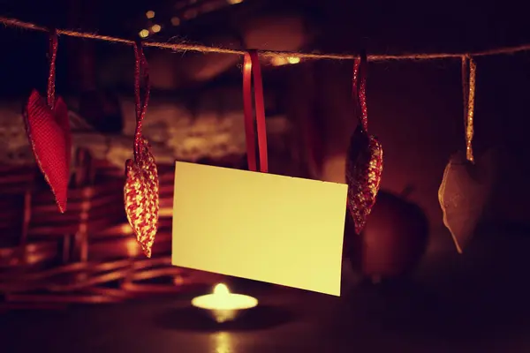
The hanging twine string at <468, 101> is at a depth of 0.631 meters.
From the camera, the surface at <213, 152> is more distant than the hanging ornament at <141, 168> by 0.358 meters.
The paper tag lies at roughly 0.568 meters from the camera.
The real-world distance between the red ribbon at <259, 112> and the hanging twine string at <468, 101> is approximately 0.138 meters.
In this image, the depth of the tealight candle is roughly 0.735 meters.
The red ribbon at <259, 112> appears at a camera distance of 0.555 meters.
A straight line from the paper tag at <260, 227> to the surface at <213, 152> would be 0.327 meters long.
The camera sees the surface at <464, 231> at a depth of 0.618 meters.
